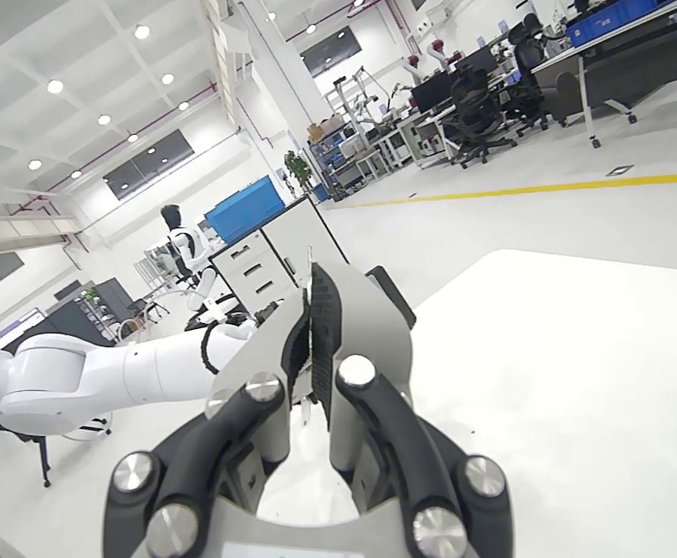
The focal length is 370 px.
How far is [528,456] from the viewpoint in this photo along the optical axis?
323 millimetres

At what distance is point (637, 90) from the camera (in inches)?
108.42

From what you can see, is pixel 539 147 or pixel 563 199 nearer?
pixel 563 199

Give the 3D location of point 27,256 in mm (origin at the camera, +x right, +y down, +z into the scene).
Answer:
(-4980, -372, 5294)

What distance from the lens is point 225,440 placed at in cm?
7.3

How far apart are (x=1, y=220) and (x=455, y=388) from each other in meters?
7.287

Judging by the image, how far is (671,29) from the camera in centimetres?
233.5

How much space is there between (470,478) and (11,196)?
718.0 cm

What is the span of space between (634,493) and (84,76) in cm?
563.3

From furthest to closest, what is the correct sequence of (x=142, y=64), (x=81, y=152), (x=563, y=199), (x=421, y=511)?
1. (x=81, y=152)
2. (x=142, y=64)
3. (x=563, y=199)
4. (x=421, y=511)

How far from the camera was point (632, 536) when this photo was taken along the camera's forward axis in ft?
0.766

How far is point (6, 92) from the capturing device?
3.362 meters

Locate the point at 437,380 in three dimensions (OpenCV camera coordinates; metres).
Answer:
(0.132, 0.130, 0.468)

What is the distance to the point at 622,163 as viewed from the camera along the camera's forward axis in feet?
8.017

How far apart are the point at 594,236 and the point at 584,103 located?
1.709 metres

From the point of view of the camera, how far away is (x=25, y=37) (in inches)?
118.21

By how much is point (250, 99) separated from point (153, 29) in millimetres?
2157

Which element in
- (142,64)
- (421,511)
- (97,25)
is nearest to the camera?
(421,511)

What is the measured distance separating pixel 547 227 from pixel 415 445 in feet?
8.409

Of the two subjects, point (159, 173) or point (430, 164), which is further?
point (159, 173)

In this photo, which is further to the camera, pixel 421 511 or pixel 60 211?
pixel 60 211

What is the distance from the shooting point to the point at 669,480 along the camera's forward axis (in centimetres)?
25.0

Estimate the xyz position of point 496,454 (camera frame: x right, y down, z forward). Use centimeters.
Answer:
(14.9, 16.2, 33.9)
